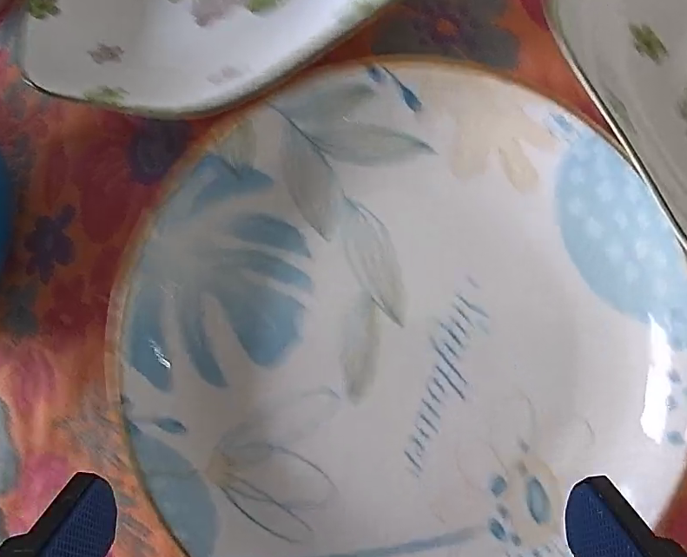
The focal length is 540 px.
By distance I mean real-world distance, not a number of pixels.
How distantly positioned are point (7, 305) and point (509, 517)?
0.698 feet

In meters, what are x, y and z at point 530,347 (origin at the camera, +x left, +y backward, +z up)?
(-0.058, -0.161, -0.021)

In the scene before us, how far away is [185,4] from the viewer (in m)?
0.203

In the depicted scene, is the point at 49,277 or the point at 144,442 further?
the point at 49,277

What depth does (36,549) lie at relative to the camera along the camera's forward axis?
2.72 inches

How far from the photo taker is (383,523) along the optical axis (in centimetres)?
15.7

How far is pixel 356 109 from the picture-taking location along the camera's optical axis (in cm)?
16.5

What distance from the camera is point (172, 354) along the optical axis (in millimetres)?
165

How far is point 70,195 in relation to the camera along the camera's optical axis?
202mm

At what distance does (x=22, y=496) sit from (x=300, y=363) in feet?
0.457

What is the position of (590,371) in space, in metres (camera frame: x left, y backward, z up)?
(-0.077, -0.155, -0.028)

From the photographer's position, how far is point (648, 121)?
15.1cm

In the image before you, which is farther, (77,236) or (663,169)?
(77,236)

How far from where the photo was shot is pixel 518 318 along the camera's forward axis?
0.533 ft

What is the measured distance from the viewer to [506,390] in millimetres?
160

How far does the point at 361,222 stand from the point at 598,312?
8.0 centimetres

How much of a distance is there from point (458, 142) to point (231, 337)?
0.312 ft

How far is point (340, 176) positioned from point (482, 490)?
0.357ft

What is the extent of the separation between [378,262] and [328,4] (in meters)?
0.098

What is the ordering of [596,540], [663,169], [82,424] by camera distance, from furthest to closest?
[82,424], [663,169], [596,540]

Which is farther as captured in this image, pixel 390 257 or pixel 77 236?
pixel 77 236

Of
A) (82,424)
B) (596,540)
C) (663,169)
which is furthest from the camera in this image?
(82,424)

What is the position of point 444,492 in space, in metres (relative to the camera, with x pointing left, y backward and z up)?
(-0.032, -0.157, -0.066)
